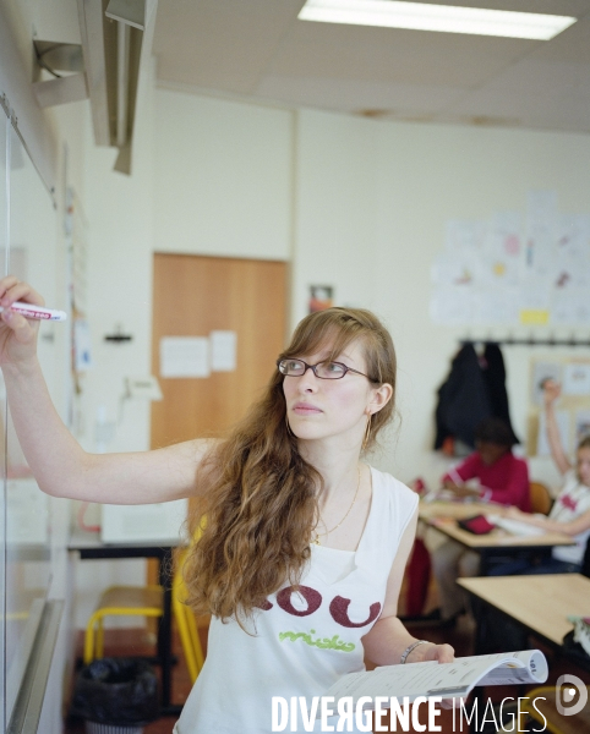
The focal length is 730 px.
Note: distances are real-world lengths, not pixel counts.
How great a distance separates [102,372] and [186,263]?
3.01 feet

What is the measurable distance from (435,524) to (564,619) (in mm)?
1405

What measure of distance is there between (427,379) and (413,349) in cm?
23

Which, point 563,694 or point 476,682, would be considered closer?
point 476,682

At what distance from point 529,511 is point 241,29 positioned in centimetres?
306

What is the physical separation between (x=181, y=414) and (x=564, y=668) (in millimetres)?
2522

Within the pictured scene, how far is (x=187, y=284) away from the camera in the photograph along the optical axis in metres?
4.47

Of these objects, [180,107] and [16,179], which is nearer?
[16,179]

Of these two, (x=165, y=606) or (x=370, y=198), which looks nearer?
(x=165, y=606)

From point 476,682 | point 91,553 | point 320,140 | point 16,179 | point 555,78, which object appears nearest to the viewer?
point 476,682

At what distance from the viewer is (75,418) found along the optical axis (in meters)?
2.95

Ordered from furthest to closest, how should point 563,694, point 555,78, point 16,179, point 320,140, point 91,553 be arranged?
point 320,140 > point 555,78 > point 91,553 > point 563,694 > point 16,179

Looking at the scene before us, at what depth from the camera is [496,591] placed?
8.34 ft

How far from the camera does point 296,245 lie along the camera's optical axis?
4559 mm

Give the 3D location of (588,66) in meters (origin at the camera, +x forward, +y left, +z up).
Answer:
(3.56, -1.43, 1.47)

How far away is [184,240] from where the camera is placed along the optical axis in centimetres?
439

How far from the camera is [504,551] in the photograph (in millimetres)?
3359

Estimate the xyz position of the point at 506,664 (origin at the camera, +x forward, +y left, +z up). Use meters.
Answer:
(1.18, -0.34, -0.48)

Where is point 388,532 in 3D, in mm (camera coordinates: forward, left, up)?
(1502, -193, -341)

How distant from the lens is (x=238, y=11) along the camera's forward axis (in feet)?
9.62

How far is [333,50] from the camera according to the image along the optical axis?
3541mm

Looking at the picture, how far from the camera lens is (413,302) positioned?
4.88 metres

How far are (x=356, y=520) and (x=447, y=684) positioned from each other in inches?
18.9
